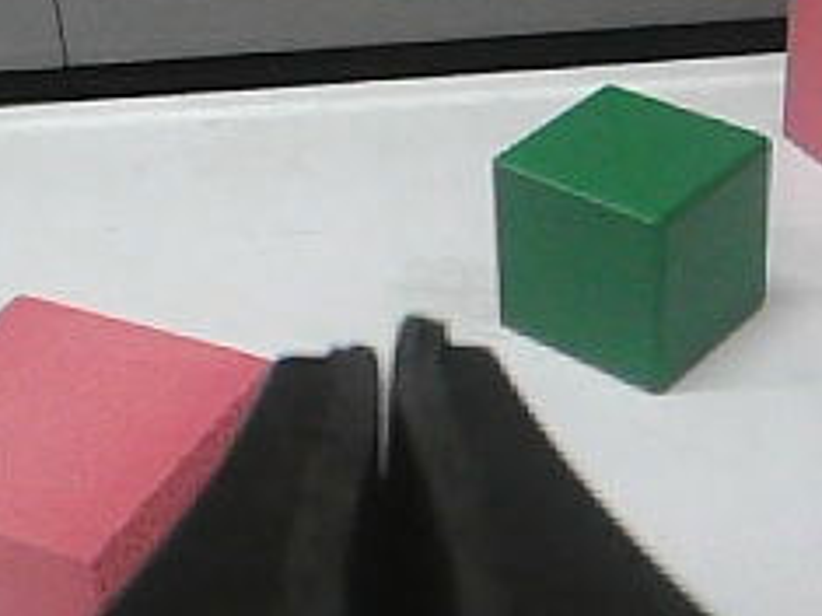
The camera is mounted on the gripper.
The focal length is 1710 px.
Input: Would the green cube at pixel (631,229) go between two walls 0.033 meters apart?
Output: no
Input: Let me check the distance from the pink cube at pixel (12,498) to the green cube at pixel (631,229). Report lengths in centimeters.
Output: 15.2 centimeters
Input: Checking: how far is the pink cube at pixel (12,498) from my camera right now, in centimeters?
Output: 29.4 centimeters
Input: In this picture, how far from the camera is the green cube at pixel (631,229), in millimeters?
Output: 381 millimeters
